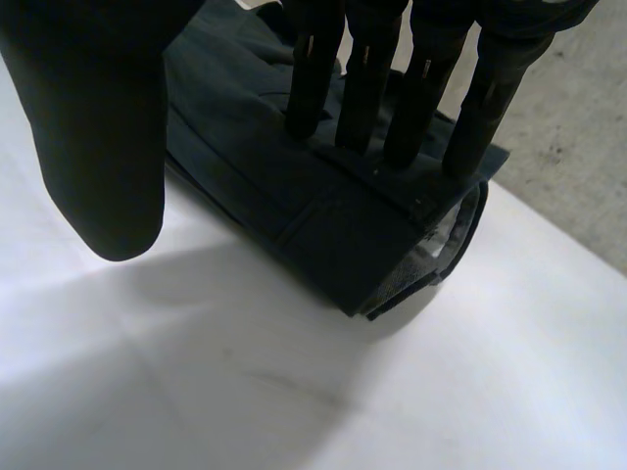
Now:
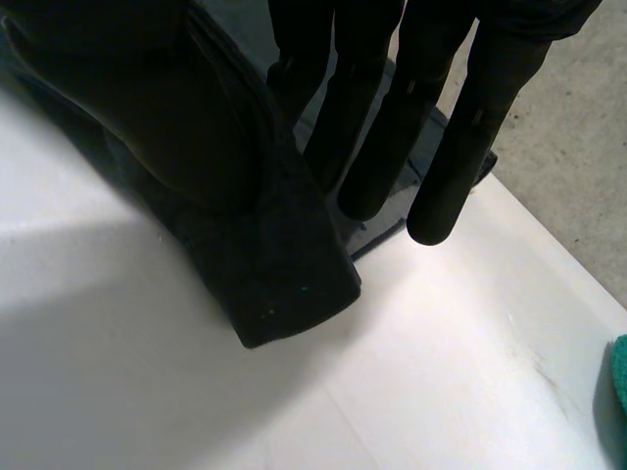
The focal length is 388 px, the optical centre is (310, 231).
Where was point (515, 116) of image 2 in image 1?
[558, 149]
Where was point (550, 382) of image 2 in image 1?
out of view
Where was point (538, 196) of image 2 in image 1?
[602, 235]
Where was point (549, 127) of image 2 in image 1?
[602, 158]
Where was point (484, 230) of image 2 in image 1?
[564, 300]
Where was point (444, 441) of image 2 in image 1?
out of view
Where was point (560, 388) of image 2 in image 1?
out of view
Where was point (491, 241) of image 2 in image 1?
[577, 315]
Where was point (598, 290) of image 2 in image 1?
out of view
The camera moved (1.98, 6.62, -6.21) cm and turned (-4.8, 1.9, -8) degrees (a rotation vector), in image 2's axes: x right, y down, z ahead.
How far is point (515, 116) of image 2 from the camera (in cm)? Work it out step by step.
Same point in image 1: (558, 149)
Lens distortion: small
With the camera's turn undone = (558, 149) rotated by (4.8, -1.9, 8) degrees = (556, 151)
Parallax in x = 556 - 515 = 41 px
Pixels from centre = 556 - 310 = 246 px
Depth = (focal length * move right - pixels from centre * move ahead) / parallax = (388 * 1.98 - 246 * (-6.21)) / 41 = (768.24 - (-1527.66)) / 41 = 2295.9 / 41 = 56.0 cm
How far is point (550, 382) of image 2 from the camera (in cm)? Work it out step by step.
Same point in image 1: out of view, so can't triangulate
Depth: about 30.8 cm
